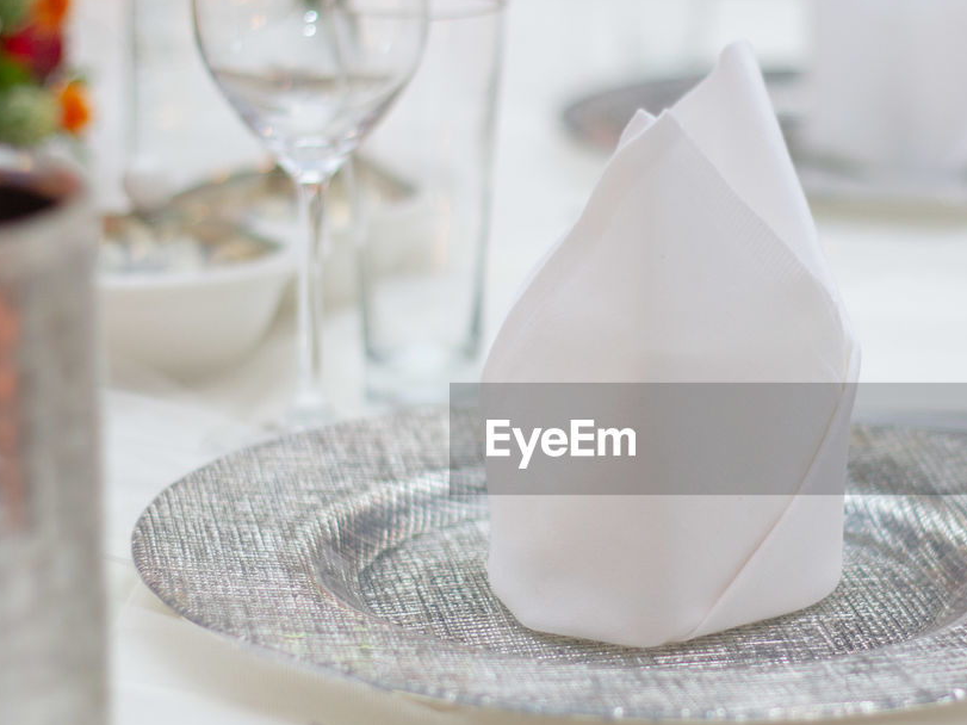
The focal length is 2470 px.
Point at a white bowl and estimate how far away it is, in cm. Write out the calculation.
Pixel: (192, 315)
Endpoints: (101, 330), (281, 295)
Size in pixels = √((281 - 101)² + (330 - 295)²) = 183 px
Actual size ≈ 7.2 cm
Depth = focal length · actual size / size in pixels = 2470 · 7.2 / 183 = 97.2 cm
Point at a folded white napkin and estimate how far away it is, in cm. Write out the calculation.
Pixel: (680, 315)
Endpoints: (649, 645), (736, 44)
Size in pixels = √((736 - 649)² + (645 - 44)²) = 607 px
Actual size ≈ 18.3 cm
Depth = focal length · actual size / size in pixels = 2470 · 18.3 / 607 = 74.5 cm
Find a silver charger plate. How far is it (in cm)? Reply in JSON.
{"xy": [445, 638], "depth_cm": 74.7}
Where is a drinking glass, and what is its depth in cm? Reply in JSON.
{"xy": [432, 205], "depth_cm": 102.3}
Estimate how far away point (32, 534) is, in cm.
54.4
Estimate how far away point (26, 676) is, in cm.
54.8
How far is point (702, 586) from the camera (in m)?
0.745
